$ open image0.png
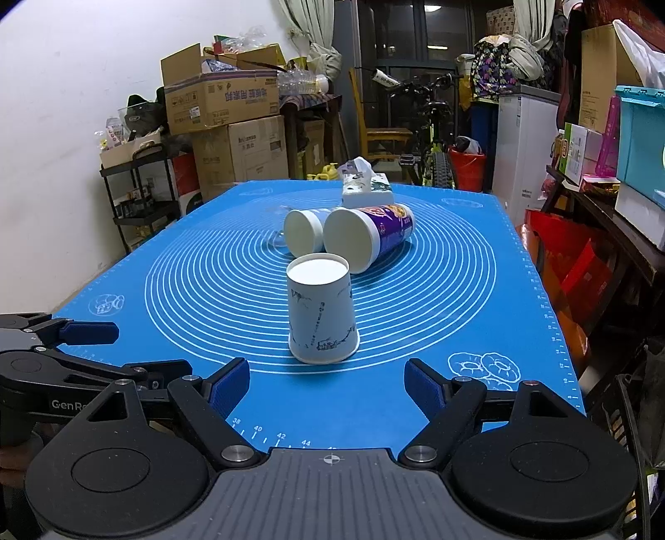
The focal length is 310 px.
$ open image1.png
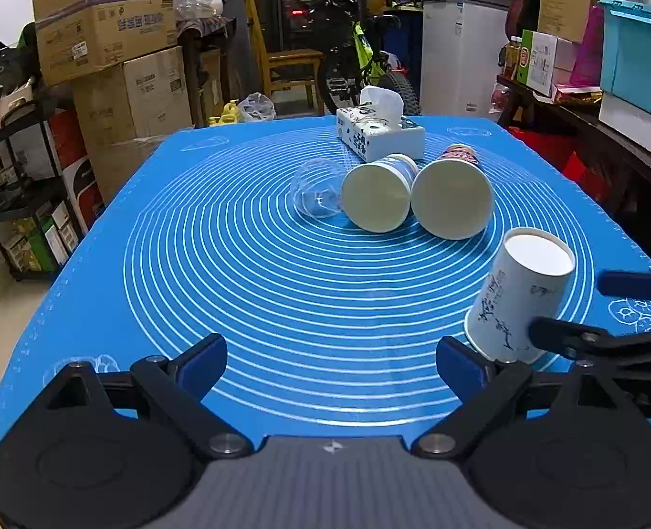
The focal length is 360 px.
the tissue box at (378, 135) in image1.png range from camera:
45 centimetres
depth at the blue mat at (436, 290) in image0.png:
35 centimetres
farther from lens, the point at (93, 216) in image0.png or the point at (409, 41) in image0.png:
the point at (409, 41) in image0.png
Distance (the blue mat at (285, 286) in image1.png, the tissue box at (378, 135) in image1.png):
27 centimetres
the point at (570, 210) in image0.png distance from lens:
100 centimetres
